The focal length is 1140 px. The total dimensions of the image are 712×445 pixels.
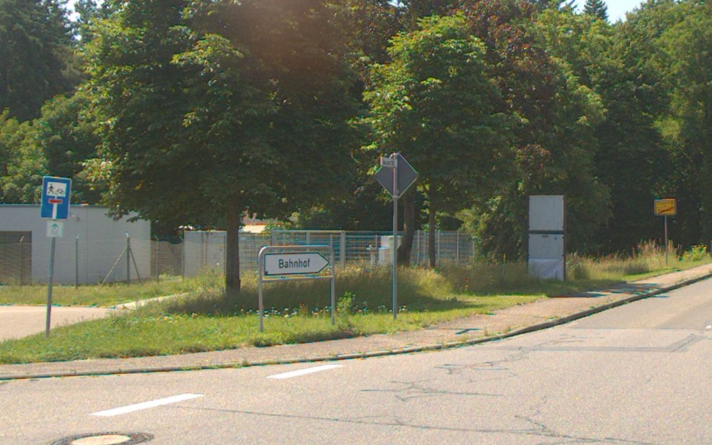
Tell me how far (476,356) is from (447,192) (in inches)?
609

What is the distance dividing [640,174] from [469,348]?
58.0 m

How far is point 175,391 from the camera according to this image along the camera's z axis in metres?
12.0

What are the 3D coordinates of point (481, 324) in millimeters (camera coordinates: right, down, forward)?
(2181, 1694, 19763)

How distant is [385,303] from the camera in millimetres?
23740

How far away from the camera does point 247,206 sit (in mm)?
25809

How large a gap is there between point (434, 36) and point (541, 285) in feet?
22.9

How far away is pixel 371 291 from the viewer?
2436 cm

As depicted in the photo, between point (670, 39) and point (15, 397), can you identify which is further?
point (670, 39)

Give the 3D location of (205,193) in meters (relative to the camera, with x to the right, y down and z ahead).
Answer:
(-3.08, -0.57, 24.08)

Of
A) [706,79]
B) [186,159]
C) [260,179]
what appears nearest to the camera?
[260,179]

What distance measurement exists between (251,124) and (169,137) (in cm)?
172

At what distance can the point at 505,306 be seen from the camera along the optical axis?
23511 millimetres

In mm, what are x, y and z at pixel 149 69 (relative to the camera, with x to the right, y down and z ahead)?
(-4276, -3047, 24435)

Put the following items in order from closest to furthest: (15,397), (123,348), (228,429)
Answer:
(228,429) < (15,397) < (123,348)

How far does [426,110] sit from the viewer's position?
97.6 feet

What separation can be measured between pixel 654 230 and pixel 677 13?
526 inches

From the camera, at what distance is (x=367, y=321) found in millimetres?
19408

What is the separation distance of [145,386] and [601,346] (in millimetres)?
6835

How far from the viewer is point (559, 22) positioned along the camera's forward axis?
76.2 meters

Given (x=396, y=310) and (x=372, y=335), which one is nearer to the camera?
(x=372, y=335)

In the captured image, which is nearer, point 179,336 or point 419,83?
point 179,336

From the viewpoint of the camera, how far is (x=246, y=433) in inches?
360
